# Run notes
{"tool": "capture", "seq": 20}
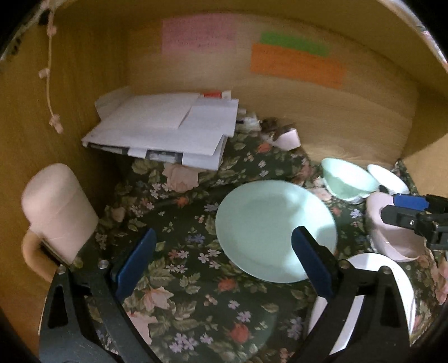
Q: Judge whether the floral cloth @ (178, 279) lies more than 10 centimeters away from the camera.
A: Yep.
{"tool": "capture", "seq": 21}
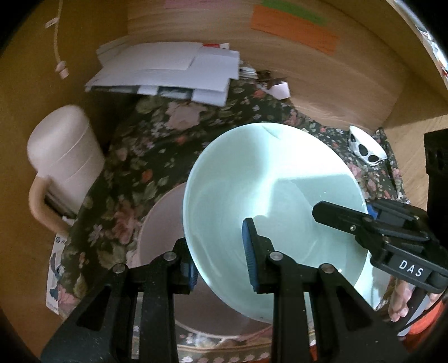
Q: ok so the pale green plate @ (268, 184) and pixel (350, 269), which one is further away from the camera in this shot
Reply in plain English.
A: The pale green plate @ (268, 184).
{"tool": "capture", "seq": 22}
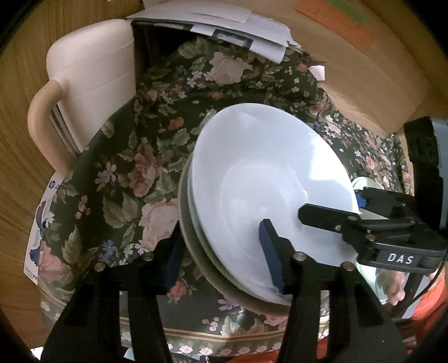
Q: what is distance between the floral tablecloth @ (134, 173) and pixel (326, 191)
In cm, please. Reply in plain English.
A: They're about 18.9 centimeters apart.
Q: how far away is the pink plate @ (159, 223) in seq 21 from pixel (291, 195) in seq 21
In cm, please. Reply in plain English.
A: I get 12.1 centimeters.
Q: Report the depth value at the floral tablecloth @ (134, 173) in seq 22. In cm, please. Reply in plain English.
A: Somewhere near 15.6 centimeters.
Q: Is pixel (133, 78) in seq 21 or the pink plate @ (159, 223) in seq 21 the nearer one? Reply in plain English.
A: The pink plate @ (159, 223) in seq 21 is closer to the camera.
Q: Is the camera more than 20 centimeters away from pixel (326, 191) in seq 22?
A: Nope.
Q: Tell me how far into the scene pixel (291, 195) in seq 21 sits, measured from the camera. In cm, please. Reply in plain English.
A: 15.0 centimeters.
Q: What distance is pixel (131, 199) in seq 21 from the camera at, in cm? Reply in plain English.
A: It's roughly 21.7 centimeters from the lens.
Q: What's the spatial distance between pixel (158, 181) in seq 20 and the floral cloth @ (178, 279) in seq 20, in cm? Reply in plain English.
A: It comes to 14.1 centimeters.
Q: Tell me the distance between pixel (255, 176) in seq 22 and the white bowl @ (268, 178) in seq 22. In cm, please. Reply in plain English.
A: Estimated: 1.3 centimeters.
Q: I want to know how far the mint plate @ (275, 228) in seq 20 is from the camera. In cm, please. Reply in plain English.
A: It's 24.1 centimeters away.
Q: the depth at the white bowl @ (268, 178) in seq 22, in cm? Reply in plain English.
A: 14.5 centimeters from the camera.
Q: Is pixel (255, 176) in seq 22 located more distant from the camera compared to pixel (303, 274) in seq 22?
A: Yep.
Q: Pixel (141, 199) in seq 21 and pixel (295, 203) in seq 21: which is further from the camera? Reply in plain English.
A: My answer is pixel (141, 199) in seq 21.
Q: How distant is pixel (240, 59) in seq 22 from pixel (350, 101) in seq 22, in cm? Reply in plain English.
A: 36.8 centimeters
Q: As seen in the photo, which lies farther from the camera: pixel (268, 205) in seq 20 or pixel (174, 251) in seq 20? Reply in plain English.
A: Pixel (268, 205) in seq 20 is further.
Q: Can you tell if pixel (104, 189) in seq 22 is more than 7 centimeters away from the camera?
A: Yep.
